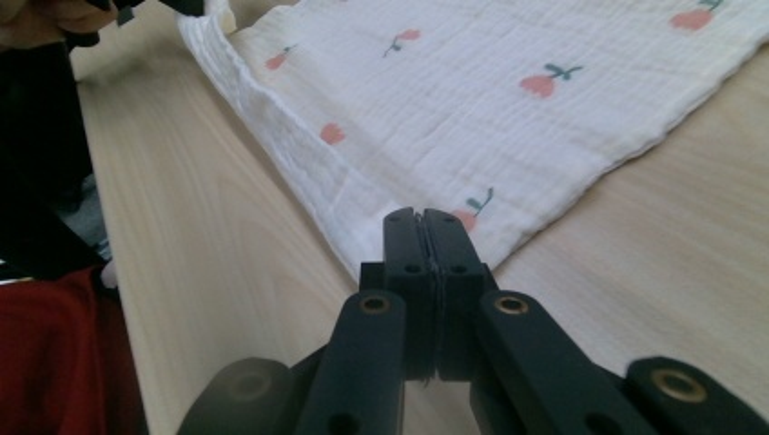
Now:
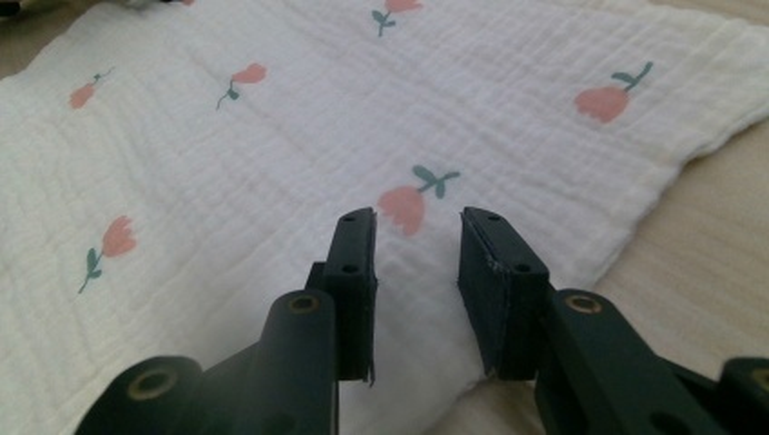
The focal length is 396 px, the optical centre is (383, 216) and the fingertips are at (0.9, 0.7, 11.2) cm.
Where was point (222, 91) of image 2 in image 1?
[386, 47]
